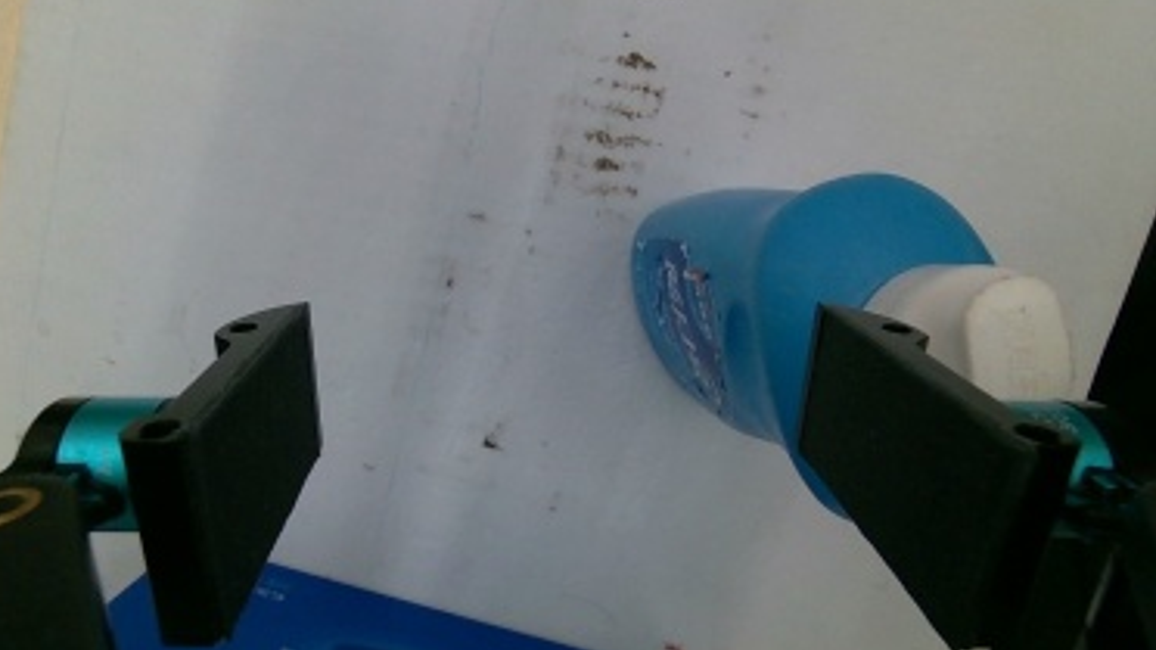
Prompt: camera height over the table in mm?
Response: 305 millimetres

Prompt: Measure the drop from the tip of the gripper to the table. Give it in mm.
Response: 193 millimetres

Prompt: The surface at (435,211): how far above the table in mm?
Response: 0 millimetres

